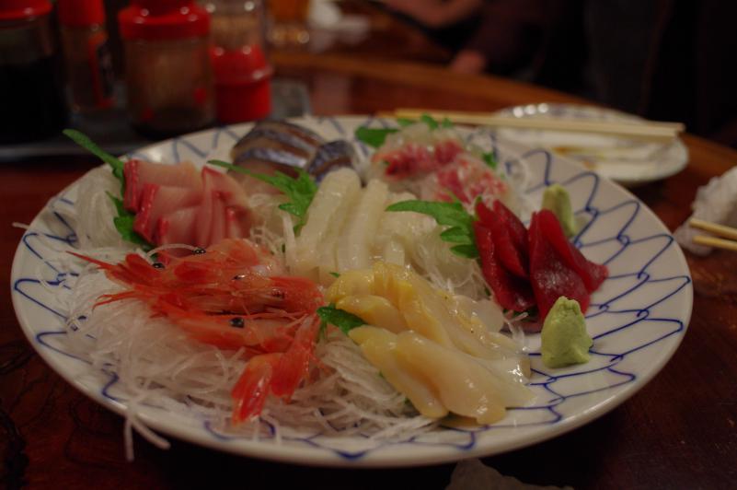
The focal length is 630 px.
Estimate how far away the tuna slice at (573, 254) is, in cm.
31.4
